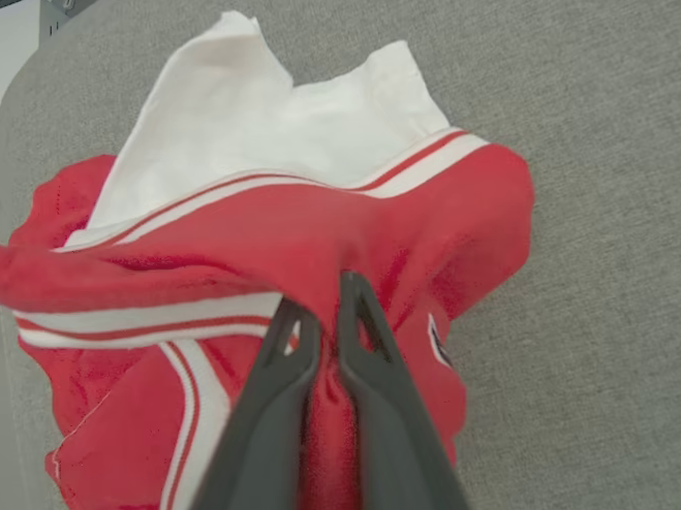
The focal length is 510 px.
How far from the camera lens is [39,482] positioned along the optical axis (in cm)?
24.6

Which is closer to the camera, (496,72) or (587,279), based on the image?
(587,279)

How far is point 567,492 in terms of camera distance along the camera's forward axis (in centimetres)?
18.0

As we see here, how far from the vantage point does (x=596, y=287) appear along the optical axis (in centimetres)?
18.6

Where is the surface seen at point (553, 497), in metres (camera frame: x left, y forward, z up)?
(-0.075, 0.181, -0.086)

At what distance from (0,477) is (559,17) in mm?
861

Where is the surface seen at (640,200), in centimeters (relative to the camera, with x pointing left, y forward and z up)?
(-10.7, 18.6, 2.0)

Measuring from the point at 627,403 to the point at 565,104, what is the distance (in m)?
0.11

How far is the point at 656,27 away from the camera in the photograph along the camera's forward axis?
195 mm

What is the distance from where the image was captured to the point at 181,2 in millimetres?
268

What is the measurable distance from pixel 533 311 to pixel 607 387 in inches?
1.39

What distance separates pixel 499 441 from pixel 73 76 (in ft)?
0.96

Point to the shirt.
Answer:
(268, 241)

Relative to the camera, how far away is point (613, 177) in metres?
0.19

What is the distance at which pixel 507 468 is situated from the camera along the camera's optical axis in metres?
0.18

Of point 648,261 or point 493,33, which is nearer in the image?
point 648,261

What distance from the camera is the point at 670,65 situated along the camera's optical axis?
19.1 cm
